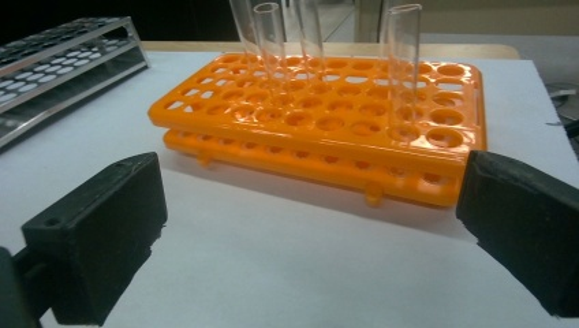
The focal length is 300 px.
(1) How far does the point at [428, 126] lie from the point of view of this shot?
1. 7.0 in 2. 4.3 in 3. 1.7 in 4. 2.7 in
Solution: 1
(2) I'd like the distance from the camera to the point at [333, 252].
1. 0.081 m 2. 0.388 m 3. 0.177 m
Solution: 3
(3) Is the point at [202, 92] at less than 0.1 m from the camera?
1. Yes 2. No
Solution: 2
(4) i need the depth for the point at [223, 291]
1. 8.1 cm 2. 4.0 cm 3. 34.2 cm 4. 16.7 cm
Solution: 4
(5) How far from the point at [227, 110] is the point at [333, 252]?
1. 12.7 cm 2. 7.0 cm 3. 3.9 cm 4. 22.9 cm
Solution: 1
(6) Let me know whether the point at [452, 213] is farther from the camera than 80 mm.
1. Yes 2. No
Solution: 1
